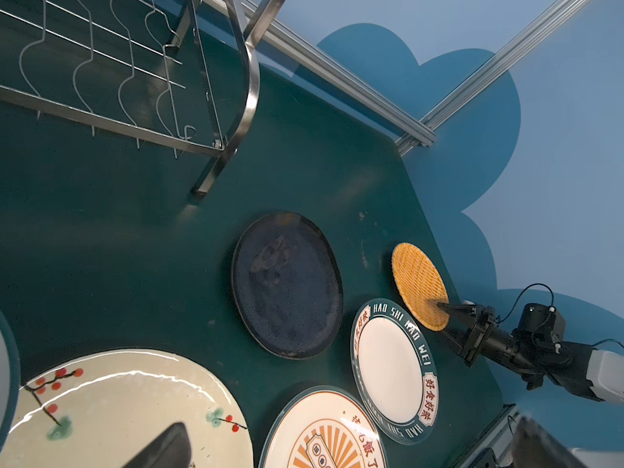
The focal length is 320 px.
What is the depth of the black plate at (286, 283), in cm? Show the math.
Real size ≈ 17.4 cm
Opposite edges: (264, 216), (309, 357)
Size in the image = √((309 - 264)² + (357 - 216)²) = 148 px
Distance from the camera = focal length · real size / size in the image = 320 · 17.4 / 148 = 37.6 cm
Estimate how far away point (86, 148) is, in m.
0.308
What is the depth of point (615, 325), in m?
0.655
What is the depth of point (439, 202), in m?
0.919
